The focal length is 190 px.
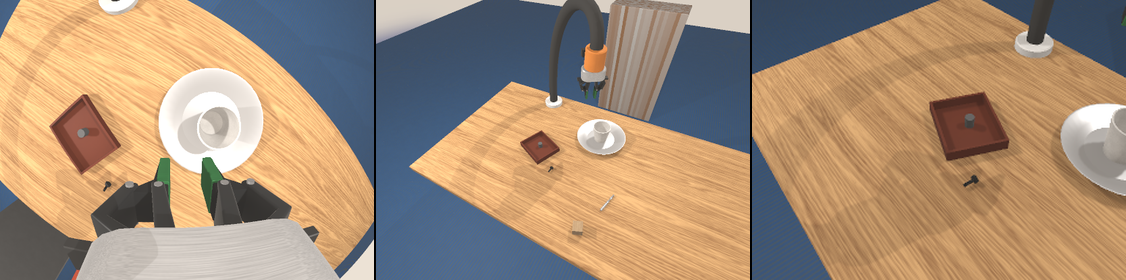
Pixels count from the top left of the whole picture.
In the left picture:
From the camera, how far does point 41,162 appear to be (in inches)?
14.66

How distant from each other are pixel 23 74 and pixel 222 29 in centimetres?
49.6

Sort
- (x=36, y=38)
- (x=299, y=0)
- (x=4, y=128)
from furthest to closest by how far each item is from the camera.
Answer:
(x=299, y=0)
(x=4, y=128)
(x=36, y=38)

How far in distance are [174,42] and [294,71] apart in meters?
1.29

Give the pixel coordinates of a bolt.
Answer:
[107,185]

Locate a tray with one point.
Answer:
[89,143]

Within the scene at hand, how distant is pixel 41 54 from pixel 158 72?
12.11 inches

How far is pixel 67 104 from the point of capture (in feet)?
1.15

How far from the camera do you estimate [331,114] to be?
1314 millimetres

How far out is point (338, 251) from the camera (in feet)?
1.75

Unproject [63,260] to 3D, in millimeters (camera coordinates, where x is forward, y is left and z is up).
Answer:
(1057, 1000, -1001)

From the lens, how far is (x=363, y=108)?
4.356 ft

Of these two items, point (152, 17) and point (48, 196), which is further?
point (48, 196)

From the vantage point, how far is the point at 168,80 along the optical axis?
1.169 ft

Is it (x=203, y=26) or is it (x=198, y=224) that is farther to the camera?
(x=198, y=224)

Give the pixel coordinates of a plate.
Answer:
(189, 108)

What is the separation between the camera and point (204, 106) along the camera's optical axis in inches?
14.48

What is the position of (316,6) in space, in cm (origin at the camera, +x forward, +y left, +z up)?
(109.8, -122.7, 122.5)

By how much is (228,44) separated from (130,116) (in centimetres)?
25.7

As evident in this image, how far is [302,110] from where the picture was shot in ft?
1.27

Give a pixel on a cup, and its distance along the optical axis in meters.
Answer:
[218, 127], 0.375 meters
